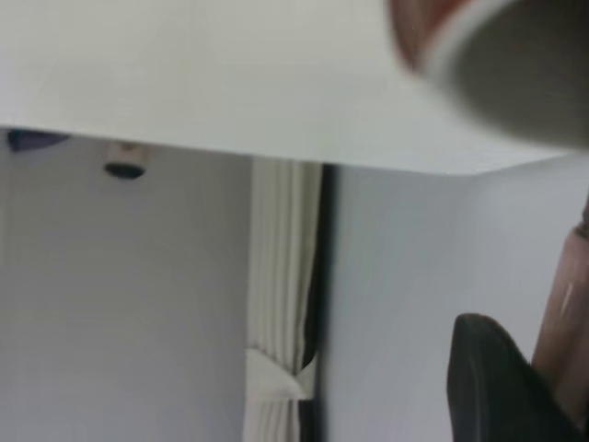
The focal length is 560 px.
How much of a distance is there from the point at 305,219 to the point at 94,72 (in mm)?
925

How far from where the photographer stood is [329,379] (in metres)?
1.206

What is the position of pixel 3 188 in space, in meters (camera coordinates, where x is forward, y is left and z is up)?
(1.445, 0.755, 0.100)

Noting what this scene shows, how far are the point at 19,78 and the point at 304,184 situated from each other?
0.903 m

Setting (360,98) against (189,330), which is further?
(189,330)

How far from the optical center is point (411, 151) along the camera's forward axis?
1.881ft

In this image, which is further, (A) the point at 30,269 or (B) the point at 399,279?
(A) the point at 30,269

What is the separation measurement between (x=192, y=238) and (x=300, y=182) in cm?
45.1

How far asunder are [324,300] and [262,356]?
24.9 cm

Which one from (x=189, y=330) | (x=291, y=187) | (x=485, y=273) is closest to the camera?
(x=485, y=273)

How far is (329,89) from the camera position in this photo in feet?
1.256

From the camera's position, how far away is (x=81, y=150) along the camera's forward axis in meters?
1.566

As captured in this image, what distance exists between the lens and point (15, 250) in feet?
4.724

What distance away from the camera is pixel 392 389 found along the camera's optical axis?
0.918 m

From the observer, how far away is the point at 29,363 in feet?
4.648

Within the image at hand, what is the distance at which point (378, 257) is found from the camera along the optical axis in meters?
0.988

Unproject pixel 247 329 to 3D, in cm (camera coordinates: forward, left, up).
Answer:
(152.9, 14.6, -27.6)

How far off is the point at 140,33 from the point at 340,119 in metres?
0.191

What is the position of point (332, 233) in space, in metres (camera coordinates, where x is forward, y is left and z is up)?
(1.231, -0.070, -0.012)

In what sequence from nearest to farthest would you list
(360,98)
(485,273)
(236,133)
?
(360,98) < (236,133) < (485,273)

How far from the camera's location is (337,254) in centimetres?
120.0

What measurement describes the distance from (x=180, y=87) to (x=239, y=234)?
1216mm
